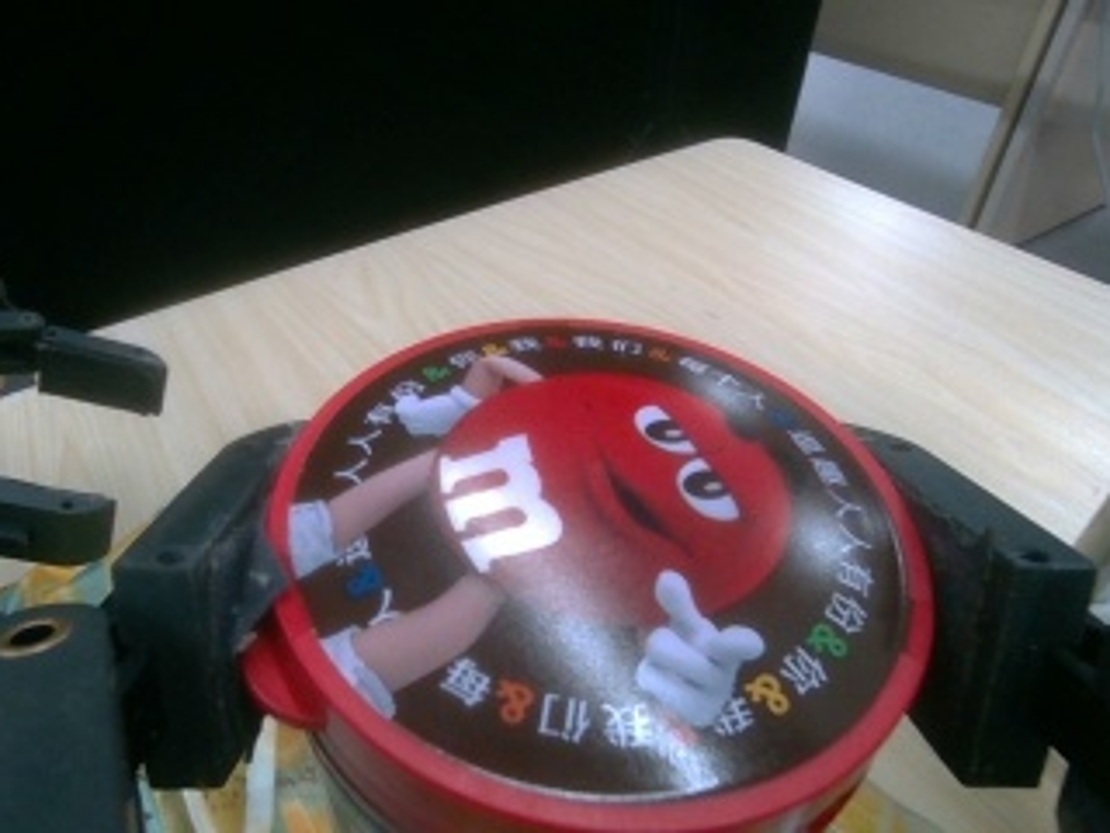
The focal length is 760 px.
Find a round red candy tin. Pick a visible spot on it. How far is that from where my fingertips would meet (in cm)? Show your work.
Where the fingertips would meet: pixel (554, 459), depth ≈ 11.2 cm
Round red candy tin: pixel (594, 640), depth ≈ 6.7 cm
Forward = object depth - fingertip depth = 6.7 - 11.2 = -4.5 cm
Right of the fingertips ≈ 0.0 cm
Down from the fingertips ≈ 1.3 cm
Total distance = √(forward² + right² + down²) = √((-4.5)² + 0.0² + 1.3²) = 4.7 cm
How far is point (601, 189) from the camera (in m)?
0.537
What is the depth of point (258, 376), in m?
0.385
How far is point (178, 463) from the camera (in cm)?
33.9
